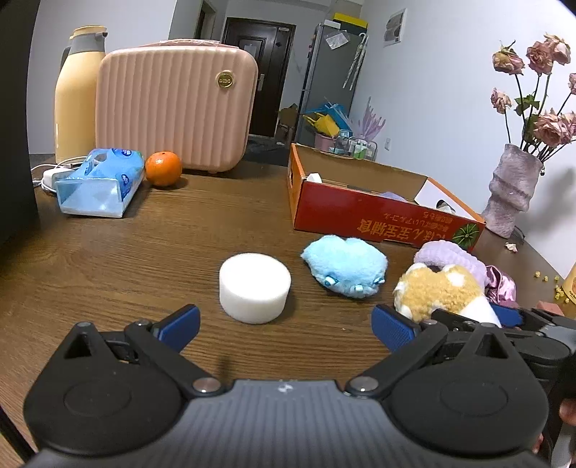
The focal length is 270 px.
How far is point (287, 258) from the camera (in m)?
0.300
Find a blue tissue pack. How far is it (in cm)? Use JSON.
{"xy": [103, 185], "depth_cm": 27.0}
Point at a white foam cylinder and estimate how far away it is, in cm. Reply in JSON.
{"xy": [255, 282], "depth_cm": 21.0}
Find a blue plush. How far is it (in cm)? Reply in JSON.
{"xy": [351, 267], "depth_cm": 24.9}
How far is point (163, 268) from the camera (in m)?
0.244
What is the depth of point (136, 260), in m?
0.244
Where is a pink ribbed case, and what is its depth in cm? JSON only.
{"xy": [161, 98], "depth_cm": 37.6}
